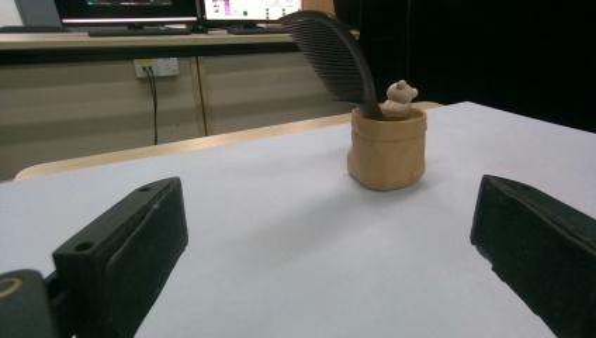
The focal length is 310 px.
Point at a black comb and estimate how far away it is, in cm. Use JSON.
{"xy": [325, 41], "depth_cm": 23.1}
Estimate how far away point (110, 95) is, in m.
1.25
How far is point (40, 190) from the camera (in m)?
0.32
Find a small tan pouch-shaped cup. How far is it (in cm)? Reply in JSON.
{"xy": [385, 154], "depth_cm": 30.3}
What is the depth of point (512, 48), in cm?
100.5
